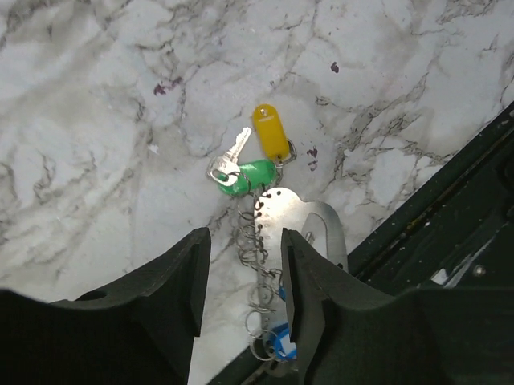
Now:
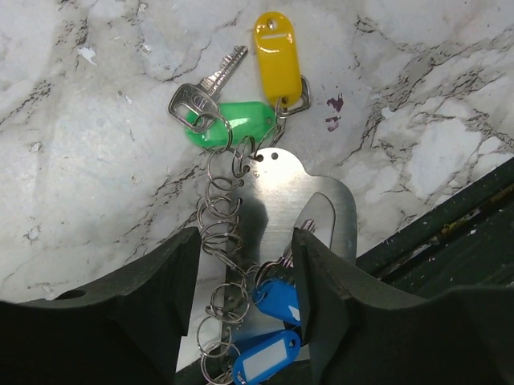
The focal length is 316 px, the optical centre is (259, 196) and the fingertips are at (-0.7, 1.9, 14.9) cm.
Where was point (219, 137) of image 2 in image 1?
[241, 186]
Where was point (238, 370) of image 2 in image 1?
[278, 347]
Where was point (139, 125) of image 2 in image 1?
[189, 187]
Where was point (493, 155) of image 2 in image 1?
[427, 168]
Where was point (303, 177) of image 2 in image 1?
[300, 204]
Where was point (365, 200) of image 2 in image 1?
[344, 213]
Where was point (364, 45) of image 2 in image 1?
[323, 113]
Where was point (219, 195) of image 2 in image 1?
[247, 224]
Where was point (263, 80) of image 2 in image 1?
[263, 146]
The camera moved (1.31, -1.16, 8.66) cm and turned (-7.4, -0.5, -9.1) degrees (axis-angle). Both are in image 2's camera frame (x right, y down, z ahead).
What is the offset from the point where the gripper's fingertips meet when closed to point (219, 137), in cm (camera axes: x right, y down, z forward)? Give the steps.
Match in image 1: (241, 186)
Lens distortion: small
Corrected for the turn = (241, 186) rotated by (7.4, 0.5, 9.1) degrees = (249, 142)
Shift in x = 249 − 219 = 30 px
Pixels from centre = 249 − 259 = -10 px
Depth = (focal length × move right − pixels from centre × move ahead) / shift = (316 × 1.31 − (-10) × 8.66) / 30 = (413.96 − (-86.6)) / 30 = 500.56 / 30 = 16.7 cm
Right of the camera = (x − centre x) × depth / focal length = (219 − 259) × 16.7 / 316 = -2.1 cm
Down from the camera = (y − centre y) × depth / focal length = (137 − 196) × 16.7 / 316 = -3.1 cm
Offset = (right, down, depth) − fingertips = (-2.1, -3.1, 16.7) − (-0.7, 1.9, 14.9) = (-1.4, -5.0, 1.8) cm
Would the fingertips close on that exact spot? no
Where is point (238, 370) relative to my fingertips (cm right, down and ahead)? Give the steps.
Match in image 1: (278, 347)
Lens distortion: small
Corrected for the turn = (278, 347) rotated by (7.4, 0.5, 9.1) degrees = (260, 301)
Shift in y = 301 − 370 = -69 px
Pixels from centre = 301 − 196 = 105 px
Depth = (focal length × move down − pixels from centre × move ahead) / shift = (316 × (-1.16) − 105 × 8.66) / (-69) = (-366.56 − 909.3) / (-69) = -1275.86 / (-69) = 18.5 cm
Right of the camera ≈ -1.3 cm
Down from the camera ≈ 10.3 cm
Offset = (right, down, depth) − fingertips = (-1.3, 10.3, 18.5) − (-0.7, 1.9, 14.9) = (-0.6, 8.4, 3.6) cm
Would the fingertips close on that exact spot? no
